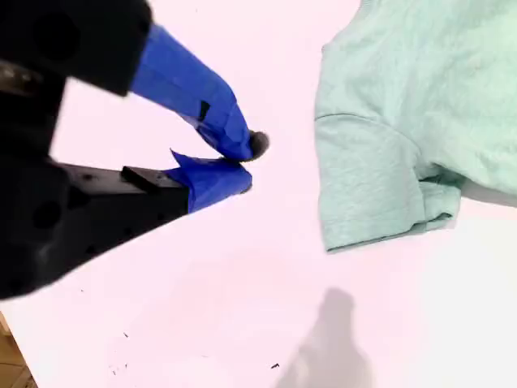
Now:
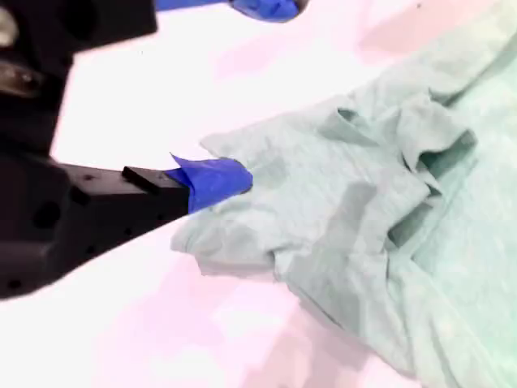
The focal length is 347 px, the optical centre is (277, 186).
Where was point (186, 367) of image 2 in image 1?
[242, 245]
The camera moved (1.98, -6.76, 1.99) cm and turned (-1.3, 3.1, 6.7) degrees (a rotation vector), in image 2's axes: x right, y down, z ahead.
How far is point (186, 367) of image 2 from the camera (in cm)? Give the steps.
Same point in image 1: (242, 245)
Lens distortion: too large to triangulate
Depth ≈ 18.6 cm
